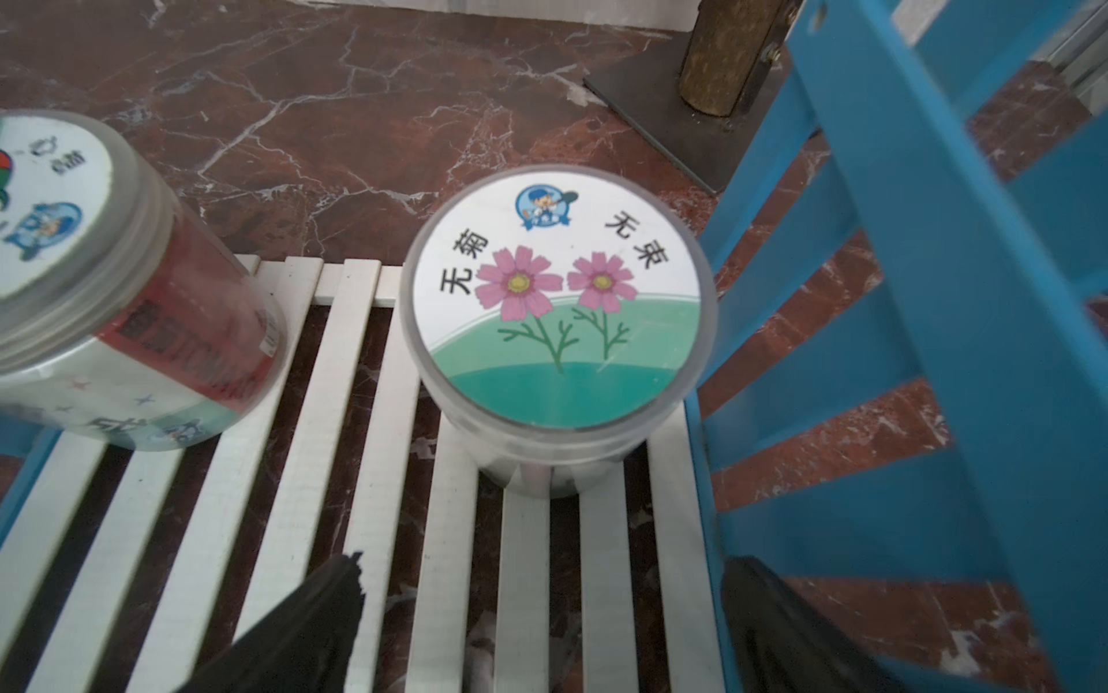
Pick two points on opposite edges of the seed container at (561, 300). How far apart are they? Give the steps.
Actual size ≈ 8.2 cm
Opposite edges: (431, 393), (687, 231)
Size in pixels = √((687 - 431)² + (393 - 231)²) = 303 px
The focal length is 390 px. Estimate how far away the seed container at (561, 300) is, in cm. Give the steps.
Distance = focal length × actual size / size in pixels = 390 × 8.2 / 303 = 10.6 cm
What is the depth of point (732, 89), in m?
0.280
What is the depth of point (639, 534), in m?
0.170
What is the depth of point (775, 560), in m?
0.125
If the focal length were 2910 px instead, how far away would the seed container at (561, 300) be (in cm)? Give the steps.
Distance = focal length × actual size / size in pixels = 2910 × 8.2 / 303 = 78.8 cm
